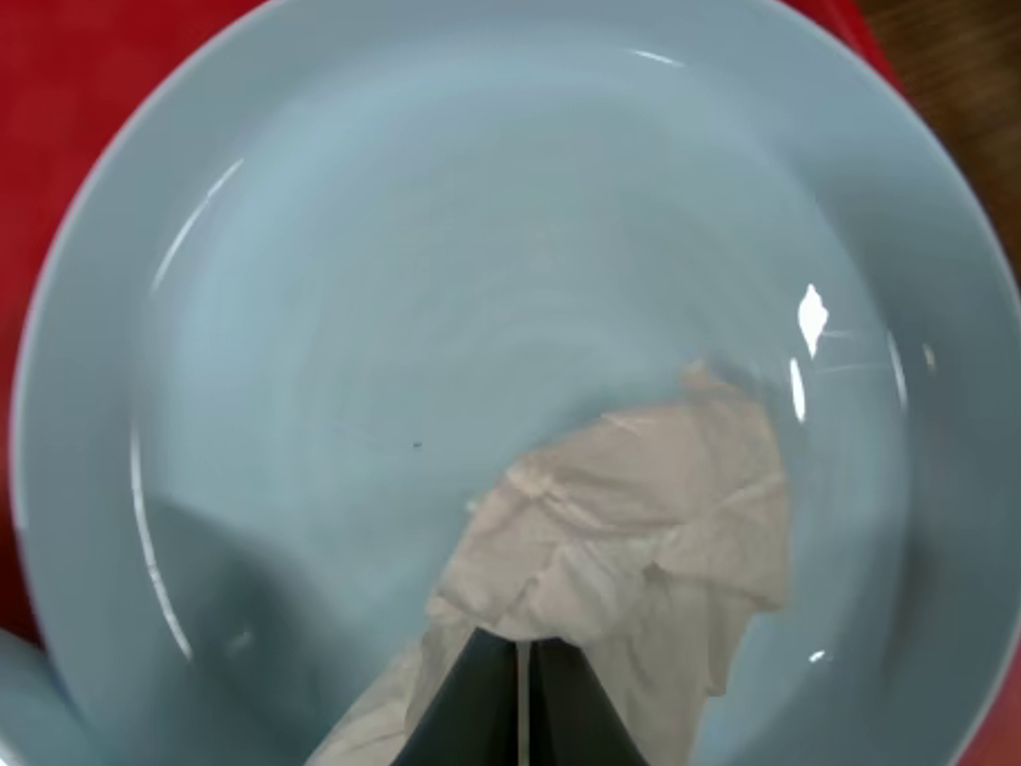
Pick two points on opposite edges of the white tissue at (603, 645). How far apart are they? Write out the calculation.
True span ≈ 5.7 cm
Edges: (455, 548), (700, 709)
Span in pixels = √((700 − 455)² + (709 − 548)²) = 293 px
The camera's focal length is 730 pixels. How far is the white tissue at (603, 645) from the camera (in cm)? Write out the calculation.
Distance from the camera = focal length × true span / span in pixels = 730 × 5.7 / 293 = 14.2 cm
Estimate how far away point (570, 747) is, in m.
0.061
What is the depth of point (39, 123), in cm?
13.9
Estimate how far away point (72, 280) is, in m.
0.122
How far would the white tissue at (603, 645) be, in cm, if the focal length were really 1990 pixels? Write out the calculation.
Distance from the camera = focal length × true span / span in pixels = 1990 × 5.7 / 293 = 38.7 cm
